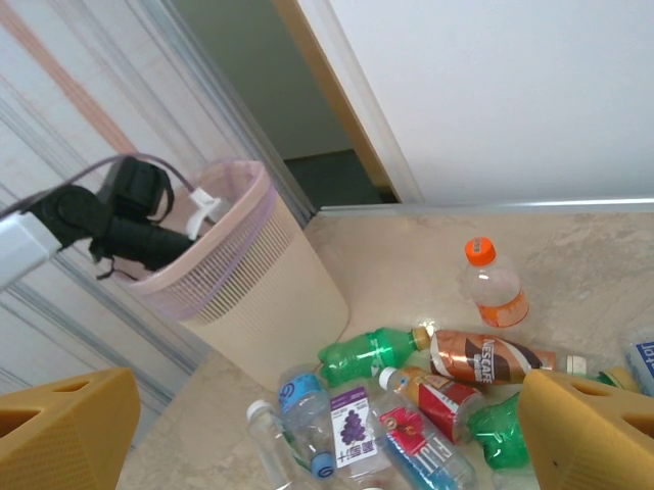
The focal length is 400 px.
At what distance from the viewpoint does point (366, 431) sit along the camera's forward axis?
48.1 cm

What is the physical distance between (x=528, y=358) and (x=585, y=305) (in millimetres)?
124

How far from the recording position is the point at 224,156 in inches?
36.00

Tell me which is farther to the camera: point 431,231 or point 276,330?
point 431,231

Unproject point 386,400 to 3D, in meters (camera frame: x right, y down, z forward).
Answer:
(0.071, 0.180, 0.457)

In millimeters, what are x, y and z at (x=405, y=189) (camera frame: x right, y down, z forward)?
(188, -124, 941)

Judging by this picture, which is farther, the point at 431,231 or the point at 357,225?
the point at 357,225

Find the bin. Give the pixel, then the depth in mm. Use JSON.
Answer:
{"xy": [262, 296], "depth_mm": 546}

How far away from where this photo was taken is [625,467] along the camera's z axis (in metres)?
0.062

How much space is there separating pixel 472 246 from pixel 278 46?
2655 millimetres

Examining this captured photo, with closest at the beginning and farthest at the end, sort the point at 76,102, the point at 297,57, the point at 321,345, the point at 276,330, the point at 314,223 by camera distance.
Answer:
the point at 276,330 < the point at 321,345 < the point at 76,102 < the point at 314,223 < the point at 297,57

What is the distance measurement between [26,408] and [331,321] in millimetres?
592

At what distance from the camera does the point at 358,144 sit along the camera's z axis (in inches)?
35.90

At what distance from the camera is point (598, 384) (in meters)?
0.082

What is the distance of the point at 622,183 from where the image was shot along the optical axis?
0.639 meters

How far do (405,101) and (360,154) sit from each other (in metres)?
0.194

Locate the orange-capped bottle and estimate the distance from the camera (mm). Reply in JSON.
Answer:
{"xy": [488, 281], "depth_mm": 451}

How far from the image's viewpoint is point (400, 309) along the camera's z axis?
653 mm

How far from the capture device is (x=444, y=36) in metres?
0.629
